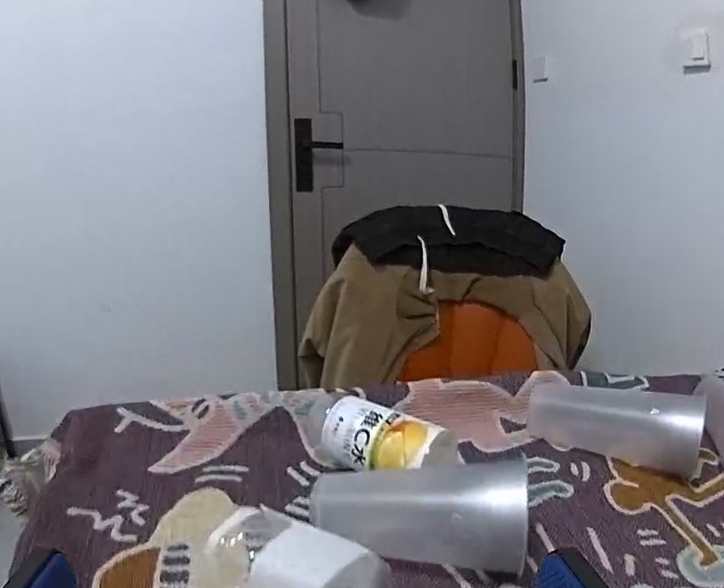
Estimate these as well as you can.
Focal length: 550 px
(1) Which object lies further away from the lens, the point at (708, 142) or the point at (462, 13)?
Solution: point at (462, 13)
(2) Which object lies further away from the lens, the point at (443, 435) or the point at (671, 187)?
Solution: point at (671, 187)
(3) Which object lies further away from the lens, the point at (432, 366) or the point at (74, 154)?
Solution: point at (74, 154)
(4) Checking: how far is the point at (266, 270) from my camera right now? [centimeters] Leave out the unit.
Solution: 178
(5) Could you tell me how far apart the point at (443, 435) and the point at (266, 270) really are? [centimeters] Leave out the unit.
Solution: 141
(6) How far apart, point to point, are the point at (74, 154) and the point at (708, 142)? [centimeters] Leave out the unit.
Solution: 175
